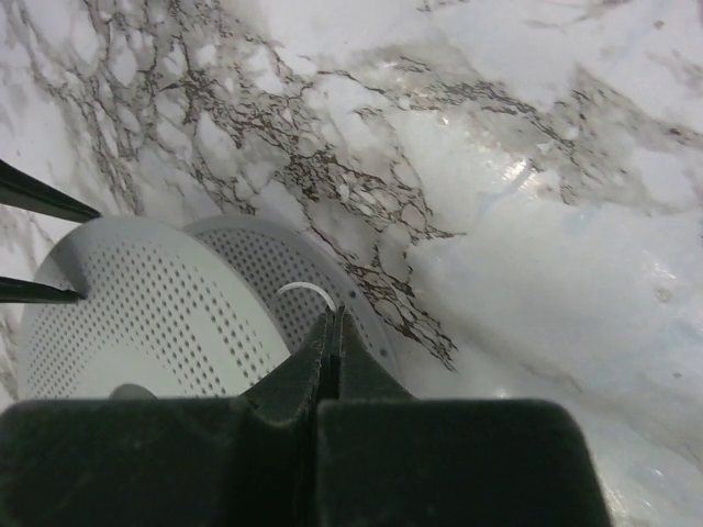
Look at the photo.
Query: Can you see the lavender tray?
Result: No
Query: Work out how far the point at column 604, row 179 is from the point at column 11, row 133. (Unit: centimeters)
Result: 40.3
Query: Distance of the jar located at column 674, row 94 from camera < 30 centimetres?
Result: Not in this picture
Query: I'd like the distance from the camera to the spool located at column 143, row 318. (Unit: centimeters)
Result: 17.3
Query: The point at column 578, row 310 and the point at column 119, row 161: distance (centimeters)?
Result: 27.3
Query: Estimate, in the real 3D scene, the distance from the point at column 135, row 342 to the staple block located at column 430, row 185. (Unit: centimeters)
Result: Not in the image
